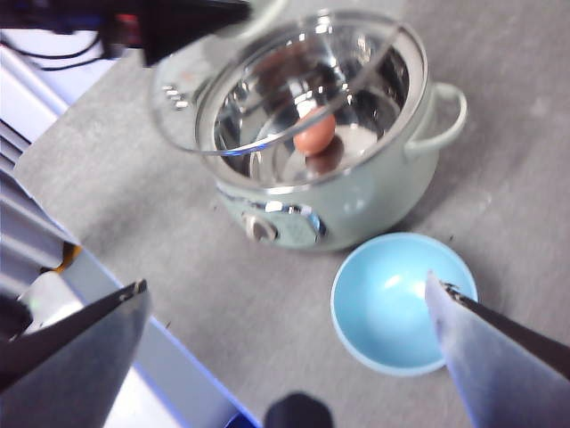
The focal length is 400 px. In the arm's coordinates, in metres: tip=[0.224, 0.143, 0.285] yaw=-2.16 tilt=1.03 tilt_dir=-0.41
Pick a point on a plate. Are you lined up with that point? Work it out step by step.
Plate: at (398, 301)
Spot straight below the gripper: (380, 426)
Error right in the picture ≈ 0.032 m
Error up in the picture ≈ 0.102 m
Picture right, in the arm's axes = (cos(yaw), sin(yaw)) = (cos(-2.16), sin(-2.16)) = (-0.556, -0.831)
Picture up, in the arm's axes = (-sin(yaw), cos(yaw)) = (0.831, -0.556)
Move = error right · picture right + error up · picture up = 0.032 · (-0.556, -0.831) + 0.102 · (0.831, -0.556) = (0.067, -0.083) m
Target = tip + move = (0.224, 0.143) + (0.067, -0.083) = (0.291, 0.060) m
Length of the move = √(0.067² + (-0.083)²) = 0.107 m
Lined up (within 0.02 m)? 0.107 ≥ 0.02, so no
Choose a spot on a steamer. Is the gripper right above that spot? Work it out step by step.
Steamer: at (356, 201)
Spot straight below the gripper: (380, 426)
Error right in the picture ≈ 0.011 m, after correcting for the viewing angle (in raw pixels, the point is left of the landing spot)
Error up in the picture ≈ 0.156 m
Picture right, in the arm's axes = (cos(yaw), sin(yaw)) = (cos(-2.16), sin(-2.16)) = (-0.556, -0.831)
Picture up, in the arm's axes = (-sin(yaw), cos(yaw)) = (0.831, -0.556)
Move = error right · picture right + error up · picture up = 0.011 · (-0.556, -0.831) + 0.156 · (0.831, -0.556) = (0.124, -0.096) m
Target = tip + move = (0.224, 0.143) + (0.124, -0.096) = (0.348, 0.047) m
Length of the move = √(0.124² + (-0.096)²) = 0.157 m
Lined up (within 0.02 m)? 0.157 ≥ 0.02, so no
